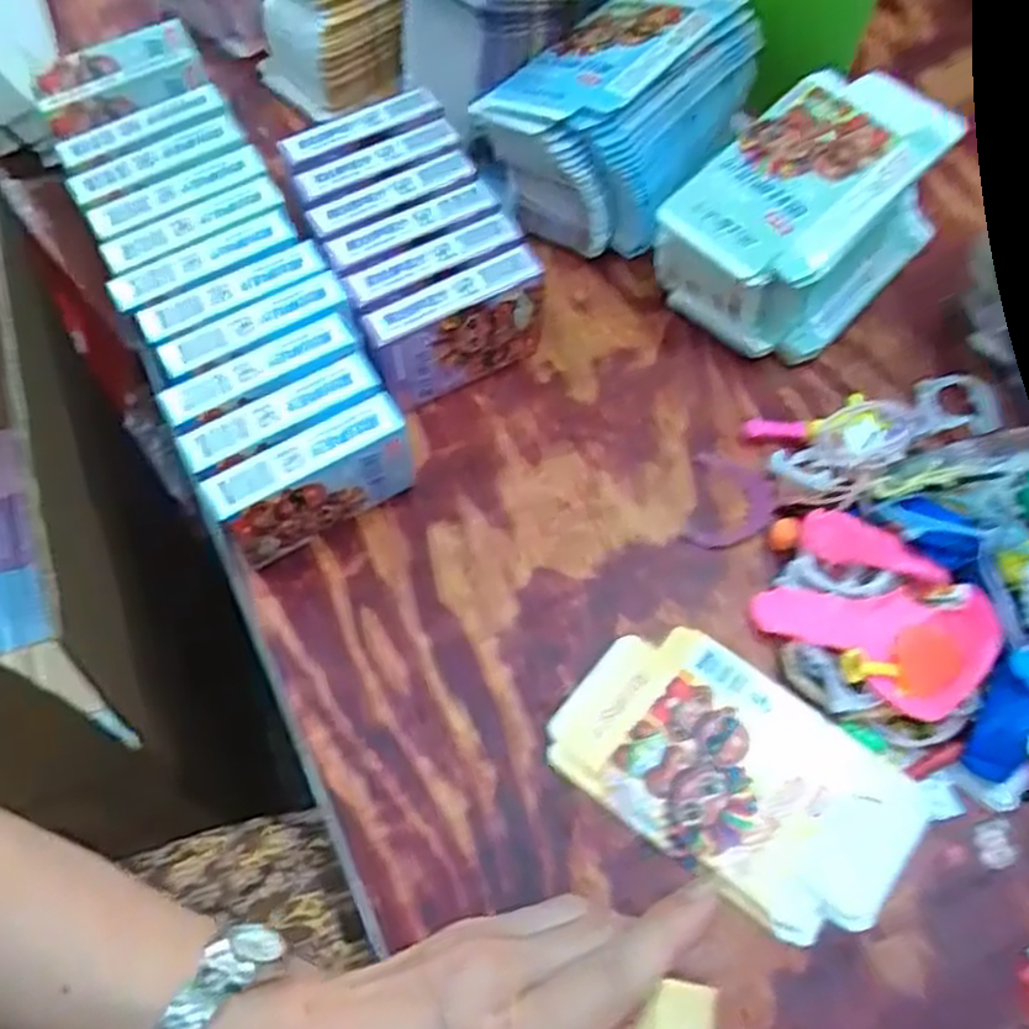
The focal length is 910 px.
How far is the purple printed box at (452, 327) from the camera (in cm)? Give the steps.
Edges: (370, 354), (544, 276)
Real size ≈ 9.8 cm
Size in pixels = √((544 − 370)² + (354 − 276)²) = 191 px
Distance from the camera = focal length × real size / size in pixels = 910 × 9.8 / 191 = 46.7 cm
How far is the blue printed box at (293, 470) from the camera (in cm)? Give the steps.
Edges: (218, 528), (408, 429)
Real size ≈ 10.2 cm
Size in pixels = √((408 − 218)² + (528 − 429)²) = 214 px
Distance from the camera = focal length × real size / size in pixels = 910 × 10.2 / 214 = 43.4 cm
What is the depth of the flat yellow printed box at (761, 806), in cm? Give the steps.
Edges: (591, 667), (893, 890)
Real size ≈ 16.7 cm
Size in pixels = √((893 − 591)² + (890 − 667)²) = 375 px
Distance from the camera = focal length × real size / size in pixels = 910 × 16.7 / 375 = 40.5 cm
